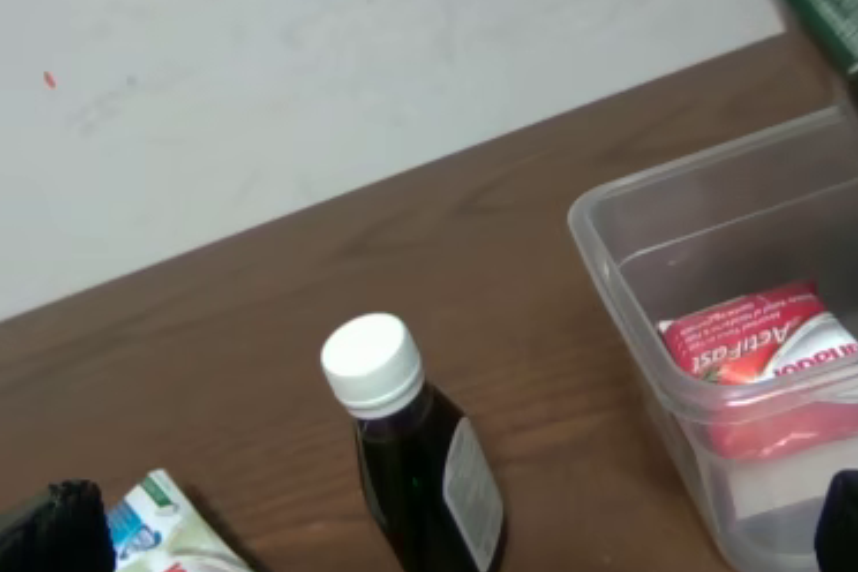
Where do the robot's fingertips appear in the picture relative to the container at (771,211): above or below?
Below
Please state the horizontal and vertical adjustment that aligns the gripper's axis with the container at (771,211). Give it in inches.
5.4 in right, then 2.0 in down
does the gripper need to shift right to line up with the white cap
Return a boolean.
False
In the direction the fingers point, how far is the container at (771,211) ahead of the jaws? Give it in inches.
Around 8.6 in
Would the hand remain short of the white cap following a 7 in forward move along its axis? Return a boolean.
False
